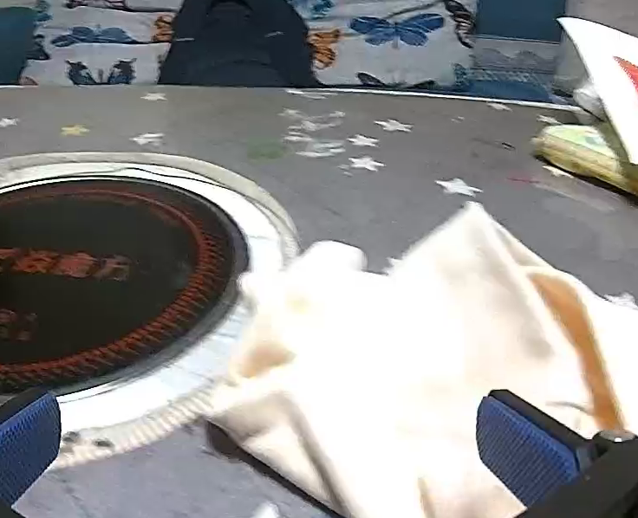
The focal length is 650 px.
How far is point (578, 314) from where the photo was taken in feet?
0.77

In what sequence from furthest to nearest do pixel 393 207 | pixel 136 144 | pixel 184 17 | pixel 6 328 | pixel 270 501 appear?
pixel 184 17
pixel 136 144
pixel 393 207
pixel 6 328
pixel 270 501

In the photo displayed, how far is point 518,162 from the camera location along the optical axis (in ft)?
1.74

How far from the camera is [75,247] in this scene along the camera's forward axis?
1.258ft

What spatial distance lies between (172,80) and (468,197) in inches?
52.87

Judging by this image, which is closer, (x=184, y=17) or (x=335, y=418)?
(x=335, y=418)

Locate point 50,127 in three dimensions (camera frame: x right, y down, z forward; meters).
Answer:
(-0.253, -0.124, 0.565)

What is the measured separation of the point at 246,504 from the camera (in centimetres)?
23.1

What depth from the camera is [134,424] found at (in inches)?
10.29

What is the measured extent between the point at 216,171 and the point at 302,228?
0.362ft

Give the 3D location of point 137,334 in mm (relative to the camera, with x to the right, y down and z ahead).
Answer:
(-91, 39, 317)

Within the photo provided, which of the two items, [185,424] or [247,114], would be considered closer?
[185,424]

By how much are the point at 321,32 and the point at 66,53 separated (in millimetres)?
771

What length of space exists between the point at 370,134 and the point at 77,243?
28.5 cm

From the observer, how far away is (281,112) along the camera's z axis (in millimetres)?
608

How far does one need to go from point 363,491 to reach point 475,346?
0.07 m

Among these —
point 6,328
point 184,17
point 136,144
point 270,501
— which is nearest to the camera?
point 270,501

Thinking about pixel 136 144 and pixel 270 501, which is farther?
pixel 136 144

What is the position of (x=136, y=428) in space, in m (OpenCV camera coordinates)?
(-0.076, 0.072, 0.259)

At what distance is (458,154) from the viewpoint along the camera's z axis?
1.755 ft

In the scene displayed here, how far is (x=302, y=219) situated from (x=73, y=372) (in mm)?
190

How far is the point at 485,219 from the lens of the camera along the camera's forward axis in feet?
0.85

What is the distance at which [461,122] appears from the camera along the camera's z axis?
23.71 inches
